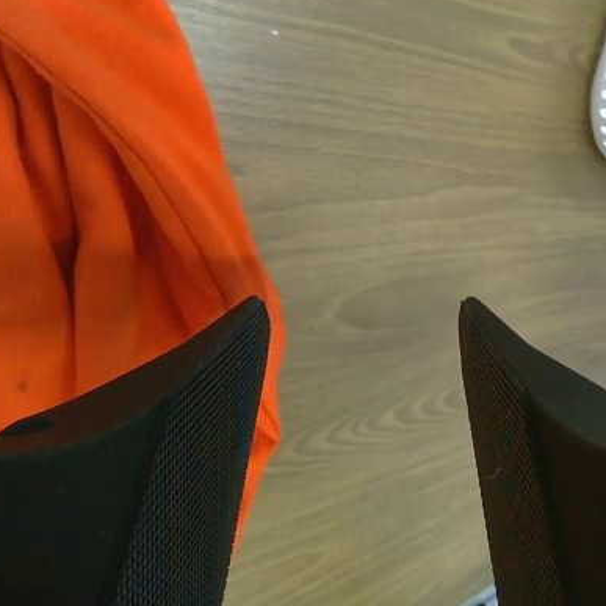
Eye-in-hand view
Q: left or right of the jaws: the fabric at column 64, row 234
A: left
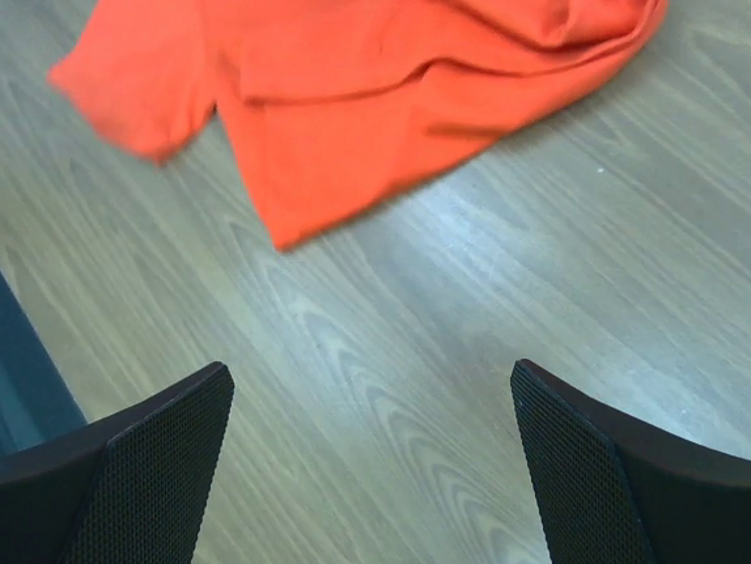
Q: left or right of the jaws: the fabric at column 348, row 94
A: left
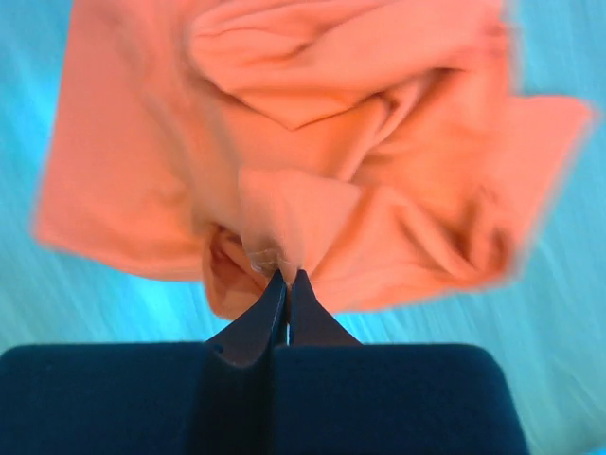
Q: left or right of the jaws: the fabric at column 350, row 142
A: right
